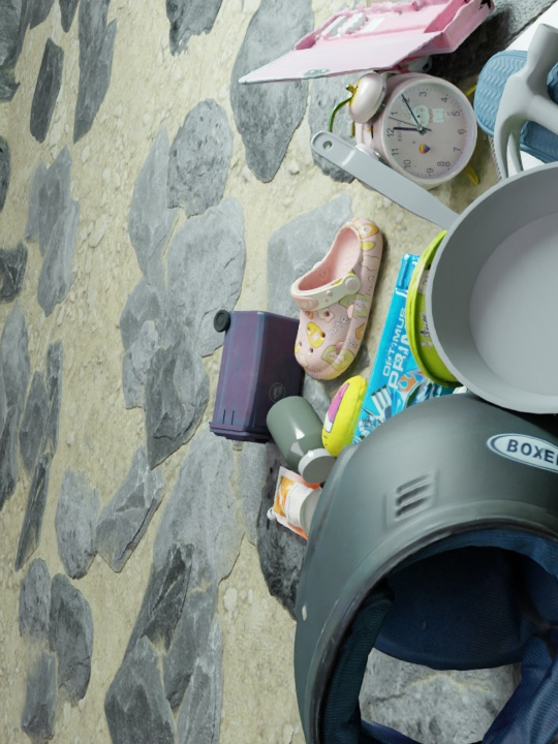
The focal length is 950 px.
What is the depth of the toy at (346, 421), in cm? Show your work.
Endpoints: (357, 375), (330, 454)
Real size ≈ 9.2 cm
Apparent size = sqrt((357 - 330)^2 + (454 - 375)^2) = 83 px
Depth = focal length * real size / apparent size = 950 * 9.2 / 83 = 105.3 cm
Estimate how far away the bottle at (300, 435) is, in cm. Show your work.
Endpoints: (280, 399), (324, 482)
Real size ≈ 11.0 cm
Apparent size = sqrt((324 - 280)^2 + (482 - 399)^2) = 94 px
Depth = focal length * real size / apparent size = 950 * 11.0 / 94 = 111.2 cm
